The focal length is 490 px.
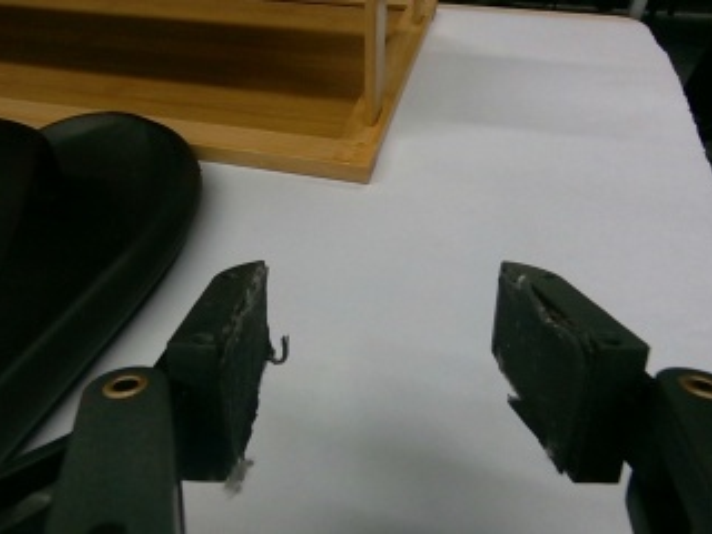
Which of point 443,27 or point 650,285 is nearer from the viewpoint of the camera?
point 650,285

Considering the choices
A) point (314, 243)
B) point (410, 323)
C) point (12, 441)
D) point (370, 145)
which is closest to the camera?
point (12, 441)

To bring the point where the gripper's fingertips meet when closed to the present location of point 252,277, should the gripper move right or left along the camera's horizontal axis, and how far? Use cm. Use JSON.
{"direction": "left", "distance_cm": 2.5}

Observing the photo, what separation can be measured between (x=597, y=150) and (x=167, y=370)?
245mm

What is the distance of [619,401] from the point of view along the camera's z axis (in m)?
0.072

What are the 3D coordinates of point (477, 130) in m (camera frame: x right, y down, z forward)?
(0.065, -0.073, 0.262)

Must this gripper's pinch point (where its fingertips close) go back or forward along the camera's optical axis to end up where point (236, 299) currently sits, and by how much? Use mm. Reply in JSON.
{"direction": "back", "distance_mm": 30}

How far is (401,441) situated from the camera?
14.7 centimetres

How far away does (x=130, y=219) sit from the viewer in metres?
0.184

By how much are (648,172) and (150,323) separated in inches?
9.19

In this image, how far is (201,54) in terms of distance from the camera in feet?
1.037

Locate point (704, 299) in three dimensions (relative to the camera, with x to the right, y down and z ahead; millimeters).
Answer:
(129, 12, 183)

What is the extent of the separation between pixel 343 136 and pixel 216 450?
0.639ft

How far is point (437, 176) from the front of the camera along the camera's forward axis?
23.4 cm

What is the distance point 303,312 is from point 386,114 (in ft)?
0.422

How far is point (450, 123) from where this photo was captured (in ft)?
0.875

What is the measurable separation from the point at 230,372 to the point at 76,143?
0.655 ft

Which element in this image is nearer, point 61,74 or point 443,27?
point 61,74

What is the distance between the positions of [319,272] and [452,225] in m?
0.062

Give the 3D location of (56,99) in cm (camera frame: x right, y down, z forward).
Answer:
(-17.8, -10.0, 27.9)

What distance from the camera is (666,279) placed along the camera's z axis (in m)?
0.190

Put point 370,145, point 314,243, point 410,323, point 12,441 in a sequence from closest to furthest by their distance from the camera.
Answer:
point 12,441 < point 410,323 < point 314,243 < point 370,145

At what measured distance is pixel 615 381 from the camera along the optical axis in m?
0.071

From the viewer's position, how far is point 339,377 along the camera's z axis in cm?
16.2

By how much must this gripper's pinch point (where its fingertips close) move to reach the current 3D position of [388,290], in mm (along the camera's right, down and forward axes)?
(7, 3, 74)

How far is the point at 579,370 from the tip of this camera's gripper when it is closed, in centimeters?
5.0

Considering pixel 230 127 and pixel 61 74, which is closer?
pixel 230 127
